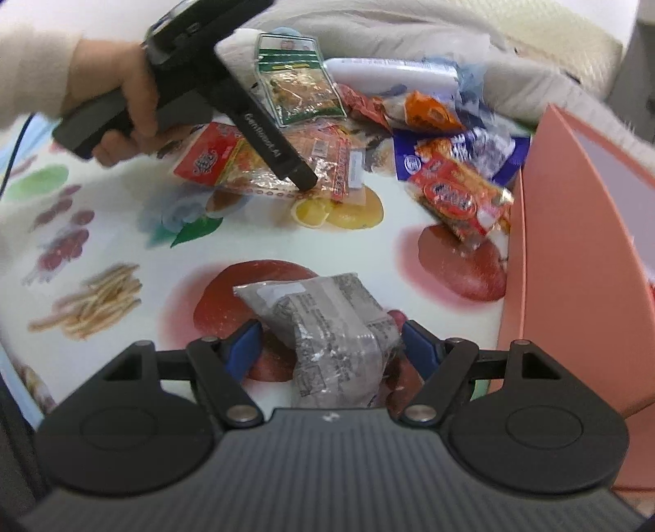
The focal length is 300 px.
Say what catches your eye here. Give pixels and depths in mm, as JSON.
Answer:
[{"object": "pink box", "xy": [573, 246], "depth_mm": 125}, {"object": "crumpled grey packet", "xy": [327, 327], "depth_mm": 119}]

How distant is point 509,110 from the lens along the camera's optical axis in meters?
0.49

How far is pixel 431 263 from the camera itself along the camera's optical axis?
0.731 feet

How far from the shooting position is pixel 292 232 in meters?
0.23

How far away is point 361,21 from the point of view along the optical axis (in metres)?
0.51

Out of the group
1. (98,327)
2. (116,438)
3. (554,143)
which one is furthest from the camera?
(554,143)

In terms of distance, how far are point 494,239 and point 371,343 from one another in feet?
0.65

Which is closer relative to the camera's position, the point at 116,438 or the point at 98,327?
the point at 116,438

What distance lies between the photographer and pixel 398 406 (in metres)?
0.15

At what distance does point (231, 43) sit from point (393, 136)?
0.773ft

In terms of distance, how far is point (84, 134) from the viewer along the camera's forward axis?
157mm

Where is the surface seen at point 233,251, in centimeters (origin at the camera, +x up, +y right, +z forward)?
(0.2, -6.9, 20.4)

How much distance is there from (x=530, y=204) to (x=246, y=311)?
0.24m

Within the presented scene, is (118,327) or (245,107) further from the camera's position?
(245,107)

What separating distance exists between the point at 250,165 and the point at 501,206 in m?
0.23

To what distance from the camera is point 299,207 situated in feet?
0.80

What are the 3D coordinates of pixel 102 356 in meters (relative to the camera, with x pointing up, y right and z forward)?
(-0.060, -0.135, 0.133)

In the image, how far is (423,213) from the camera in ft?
0.86
